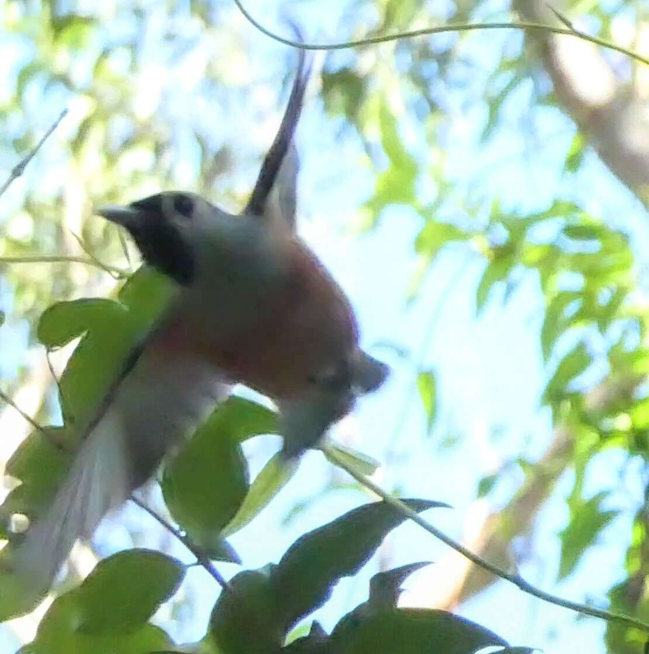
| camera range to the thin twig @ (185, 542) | 0.481 metres |
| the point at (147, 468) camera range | 0.520 metres |
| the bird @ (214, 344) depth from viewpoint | 0.525 metres |
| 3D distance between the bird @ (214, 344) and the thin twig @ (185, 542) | 0.074 metres |
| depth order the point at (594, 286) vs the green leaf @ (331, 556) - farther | the point at (594, 286) |
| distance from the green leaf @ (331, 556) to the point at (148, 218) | 0.142 metres |
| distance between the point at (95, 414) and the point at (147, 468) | 0.025 metres |
